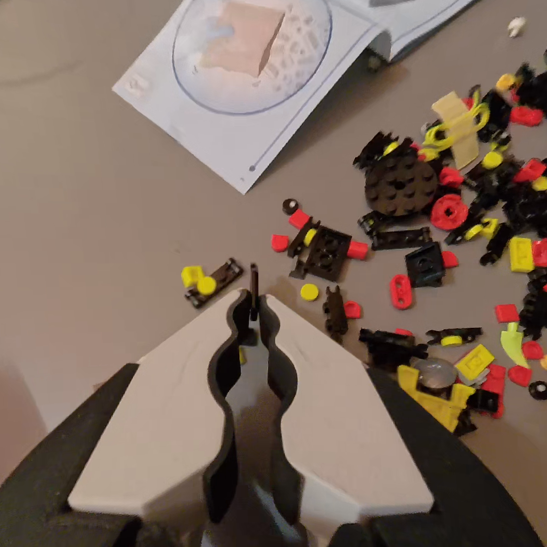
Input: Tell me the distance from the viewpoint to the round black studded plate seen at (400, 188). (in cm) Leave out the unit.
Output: 19.1
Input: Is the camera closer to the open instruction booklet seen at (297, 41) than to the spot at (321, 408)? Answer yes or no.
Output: no
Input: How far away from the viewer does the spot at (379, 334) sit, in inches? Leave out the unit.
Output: 6.1
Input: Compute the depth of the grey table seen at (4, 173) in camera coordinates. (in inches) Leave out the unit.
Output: 7.8
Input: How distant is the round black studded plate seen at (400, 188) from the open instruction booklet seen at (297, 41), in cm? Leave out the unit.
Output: 9.1
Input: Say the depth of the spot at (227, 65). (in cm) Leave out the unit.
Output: 21.4
